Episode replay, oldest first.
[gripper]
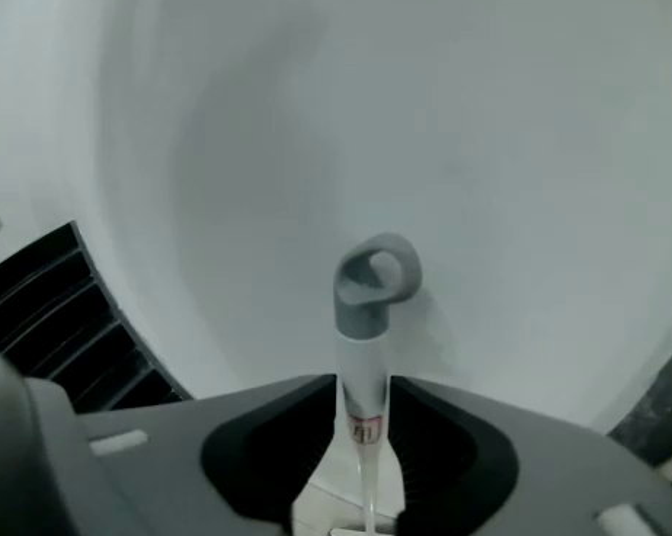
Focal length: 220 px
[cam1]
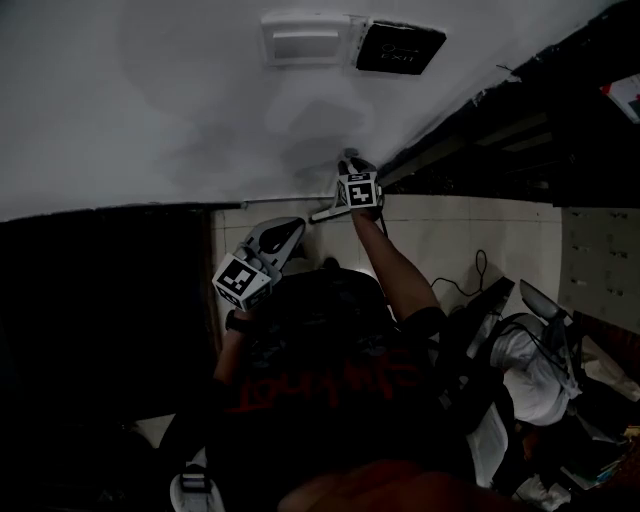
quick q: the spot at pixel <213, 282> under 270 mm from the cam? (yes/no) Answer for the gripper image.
yes

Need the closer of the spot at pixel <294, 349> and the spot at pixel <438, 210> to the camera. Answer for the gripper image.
the spot at pixel <438, 210>

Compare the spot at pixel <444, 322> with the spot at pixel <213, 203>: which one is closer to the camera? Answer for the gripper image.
the spot at pixel <444, 322>

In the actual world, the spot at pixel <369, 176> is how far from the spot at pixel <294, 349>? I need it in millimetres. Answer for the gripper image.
approx. 103 mm

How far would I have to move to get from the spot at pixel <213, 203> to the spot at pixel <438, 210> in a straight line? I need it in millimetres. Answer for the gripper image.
approx. 110 mm

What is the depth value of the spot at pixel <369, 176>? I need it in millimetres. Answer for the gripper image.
approx. 77 mm

